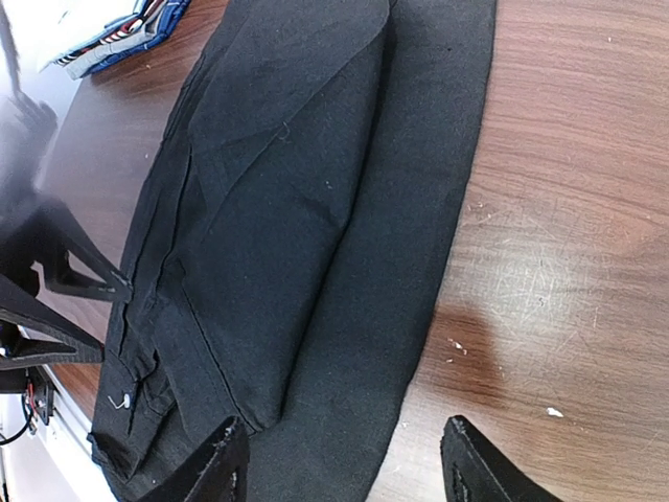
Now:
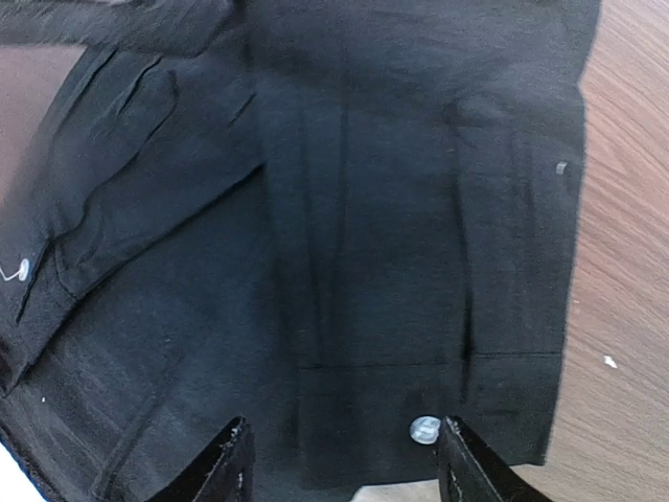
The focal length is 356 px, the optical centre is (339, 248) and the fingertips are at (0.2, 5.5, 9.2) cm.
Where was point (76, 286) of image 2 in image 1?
[160, 408]
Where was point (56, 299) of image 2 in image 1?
[150, 418]
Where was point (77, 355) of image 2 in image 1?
[170, 449]
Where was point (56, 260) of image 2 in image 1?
[145, 394]
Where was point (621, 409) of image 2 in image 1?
[581, 452]
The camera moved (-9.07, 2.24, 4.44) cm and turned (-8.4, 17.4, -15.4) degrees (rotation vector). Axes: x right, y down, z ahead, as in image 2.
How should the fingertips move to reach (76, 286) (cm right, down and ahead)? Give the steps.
Match in image 1: (160, 408)
Lens distortion: too large to triangulate
Depth ≈ 13.3 cm
Right of the camera ≈ -12.2 cm
Down from the camera ≈ 1.7 cm
From the fingertips = (right, down, depth) - fingertips = (-12.2, 1.7, 13.3) - (0.2, 5.5, 9.2) = (-12.4, -3.8, 4.1) cm
Is that point where the fingertips would close? no
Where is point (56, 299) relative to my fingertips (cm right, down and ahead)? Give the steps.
Match in image 1: (150, 418)
Lens distortion: too large to triangulate
Depth ≈ 13.1 cm
Right of the camera ≈ -13.5 cm
Down from the camera ≈ 2.4 cm
From the fingertips = (right, down, depth) - fingertips = (-13.5, 2.4, 13.1) - (0.2, 5.5, 9.2) = (-13.7, -3.1, 3.9) cm
Is that point where the fingertips would close? no
